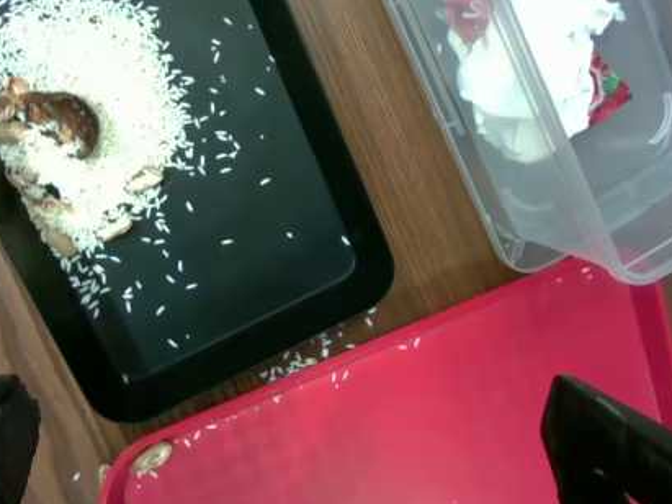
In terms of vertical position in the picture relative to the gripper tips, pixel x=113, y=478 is further down.
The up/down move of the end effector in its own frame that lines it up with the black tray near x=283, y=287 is 0.118 m down.
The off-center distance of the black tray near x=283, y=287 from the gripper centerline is 0.004 m left.
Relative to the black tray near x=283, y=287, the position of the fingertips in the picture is lower.
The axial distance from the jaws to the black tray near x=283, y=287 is 0.214 m.
